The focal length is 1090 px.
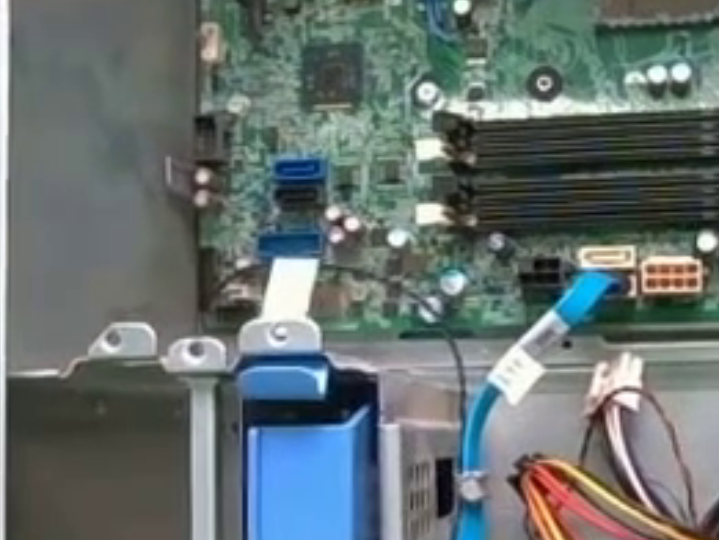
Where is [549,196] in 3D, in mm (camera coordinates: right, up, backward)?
(62, 23, -352)

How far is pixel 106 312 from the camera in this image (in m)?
0.328

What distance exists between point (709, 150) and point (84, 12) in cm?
19.3

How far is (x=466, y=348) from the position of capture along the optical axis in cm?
36.1

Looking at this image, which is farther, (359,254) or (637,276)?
(359,254)

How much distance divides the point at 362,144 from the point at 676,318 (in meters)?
0.120

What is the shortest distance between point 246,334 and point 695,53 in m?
0.202

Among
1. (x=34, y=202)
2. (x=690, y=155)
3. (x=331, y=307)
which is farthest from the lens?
(x=331, y=307)

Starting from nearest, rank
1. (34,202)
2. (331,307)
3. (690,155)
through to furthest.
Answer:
(34,202), (690,155), (331,307)

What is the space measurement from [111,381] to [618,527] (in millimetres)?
134

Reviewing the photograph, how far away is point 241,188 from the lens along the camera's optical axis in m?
0.385

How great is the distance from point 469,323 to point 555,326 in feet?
0.197

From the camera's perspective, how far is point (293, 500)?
0.220m

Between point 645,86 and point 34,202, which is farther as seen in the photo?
point 645,86

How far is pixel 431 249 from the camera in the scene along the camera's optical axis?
36.5 centimetres

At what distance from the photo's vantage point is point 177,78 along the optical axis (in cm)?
38.5

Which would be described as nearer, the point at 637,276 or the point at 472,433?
the point at 472,433

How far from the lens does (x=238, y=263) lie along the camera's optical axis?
1.249 feet

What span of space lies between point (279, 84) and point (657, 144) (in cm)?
13.1

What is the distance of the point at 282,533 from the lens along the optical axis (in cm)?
22.0

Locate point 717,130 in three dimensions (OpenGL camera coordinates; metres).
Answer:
(0.115, 0.045, -0.343)

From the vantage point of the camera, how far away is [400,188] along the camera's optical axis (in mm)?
371

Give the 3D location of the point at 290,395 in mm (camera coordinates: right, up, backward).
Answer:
(-13, -25, -220)
